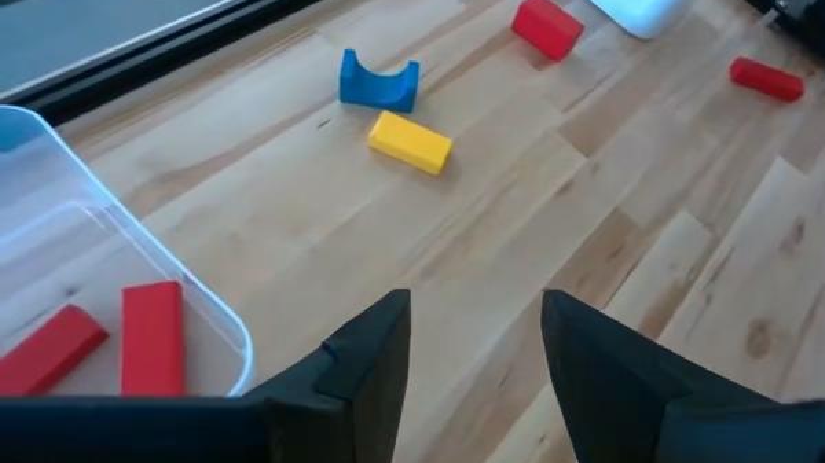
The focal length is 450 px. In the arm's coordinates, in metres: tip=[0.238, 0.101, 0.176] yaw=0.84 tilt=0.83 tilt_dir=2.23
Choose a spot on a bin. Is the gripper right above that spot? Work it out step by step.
Bin: pixel (83, 260)
Going straight down, the gripper lands at: (399, 401)
Offset right in the image ≈ -0.204 m
Offset up in the image ≈ 0.078 m
Image right, in the arm's axes = (cos(yaw), sin(yaw)) = (cos(0.84), sin(0.84)) = (0.667, 0.745)
Image up, in the arm's axes = (-sin(yaw), cos(yaw)) = (-0.745, 0.667)
Move = offset right × image right + offset up × image up = -0.204 × (0.667, 0.745) + 0.078 × (-0.745, 0.667) = (-0.194, -0.100) m
Goal = tip + move = (0.238, 0.101) + (-0.194, -0.100) = (0.044, 0.001) m
Distance to move = √((-0.194)² + (-0.100)²) = 0.218 m
Lined up (within 0.02 m)? 0.218 ≥ 0.02, so no
